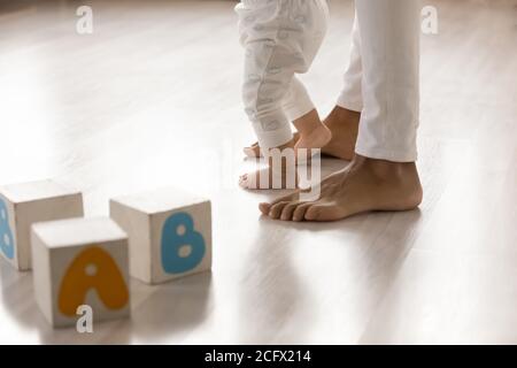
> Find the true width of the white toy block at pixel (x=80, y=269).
About 11 cm, judging by the image.
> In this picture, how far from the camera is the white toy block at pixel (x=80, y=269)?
173 cm from the camera.
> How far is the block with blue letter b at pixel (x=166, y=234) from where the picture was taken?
It's roughly 183 cm from the lens.
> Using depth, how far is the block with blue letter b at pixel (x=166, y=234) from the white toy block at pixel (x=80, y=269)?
About 14 cm, straight-line.
